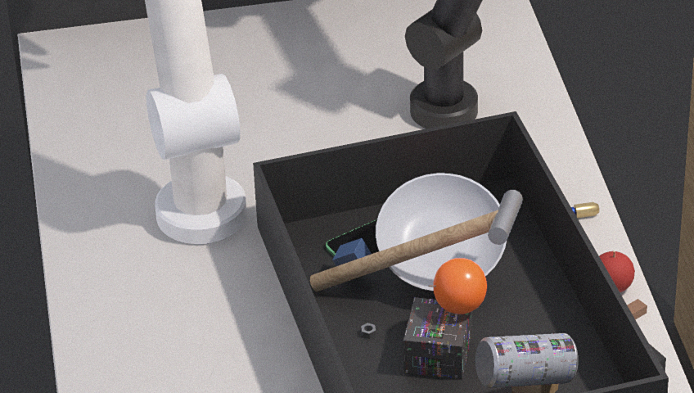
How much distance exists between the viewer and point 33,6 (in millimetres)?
3856

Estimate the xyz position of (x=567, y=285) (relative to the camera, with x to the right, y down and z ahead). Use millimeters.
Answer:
(313, 126, 3348)

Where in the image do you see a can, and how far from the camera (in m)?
[526, 360], 3.065 m

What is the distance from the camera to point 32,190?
4954 millimetres

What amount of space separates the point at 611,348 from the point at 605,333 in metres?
0.026

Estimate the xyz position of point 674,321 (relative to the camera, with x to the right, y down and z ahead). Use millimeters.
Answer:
(634, 242, 4566)

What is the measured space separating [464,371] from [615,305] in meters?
0.227

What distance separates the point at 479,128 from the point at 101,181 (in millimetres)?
581

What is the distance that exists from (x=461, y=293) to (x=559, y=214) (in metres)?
0.245

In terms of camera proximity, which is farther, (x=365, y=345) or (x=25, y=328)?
(x=25, y=328)

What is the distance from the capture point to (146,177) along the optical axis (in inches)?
140.76

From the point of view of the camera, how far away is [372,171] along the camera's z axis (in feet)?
11.355

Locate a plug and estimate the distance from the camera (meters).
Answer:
[586, 210], 3.456 meters

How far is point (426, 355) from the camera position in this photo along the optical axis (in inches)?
125.51

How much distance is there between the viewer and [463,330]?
3190 millimetres

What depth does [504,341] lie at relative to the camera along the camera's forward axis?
306.9 cm

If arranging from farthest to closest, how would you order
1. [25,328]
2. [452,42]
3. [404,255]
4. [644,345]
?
[25,328] > [452,42] > [404,255] > [644,345]

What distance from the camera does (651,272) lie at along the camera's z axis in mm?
4690

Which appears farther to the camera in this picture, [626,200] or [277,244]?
[626,200]
